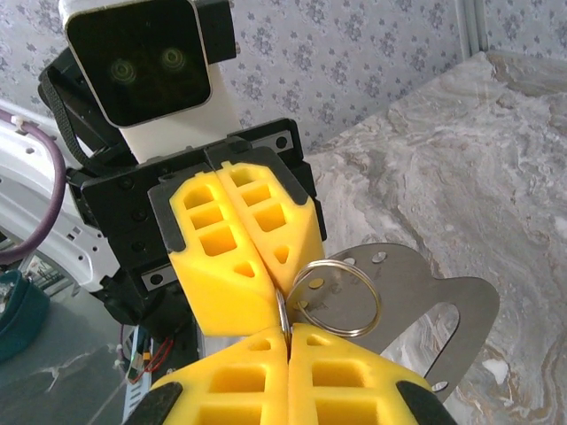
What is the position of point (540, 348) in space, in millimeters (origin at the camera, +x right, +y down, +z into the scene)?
(227, 120, 304)

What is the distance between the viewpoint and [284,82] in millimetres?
702

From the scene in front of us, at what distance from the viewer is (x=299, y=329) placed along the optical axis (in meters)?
0.086

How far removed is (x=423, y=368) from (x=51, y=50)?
715 mm

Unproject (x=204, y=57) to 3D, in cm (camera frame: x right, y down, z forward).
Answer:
(-3.1, -6.1, 13.5)

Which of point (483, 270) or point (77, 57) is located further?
point (483, 270)

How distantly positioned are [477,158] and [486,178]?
0.047 meters

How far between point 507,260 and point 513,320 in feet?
0.234

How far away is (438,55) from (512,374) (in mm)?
689

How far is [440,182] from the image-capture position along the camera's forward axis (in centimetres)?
50.2

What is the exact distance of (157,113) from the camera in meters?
0.141

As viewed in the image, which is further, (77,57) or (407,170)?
(407,170)

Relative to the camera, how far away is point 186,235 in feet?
0.361

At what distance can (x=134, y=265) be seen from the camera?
0.518ft

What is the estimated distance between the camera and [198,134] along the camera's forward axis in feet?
0.545

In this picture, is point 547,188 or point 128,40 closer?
point 128,40

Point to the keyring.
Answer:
(336,298)

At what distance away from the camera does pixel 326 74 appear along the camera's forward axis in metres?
0.717
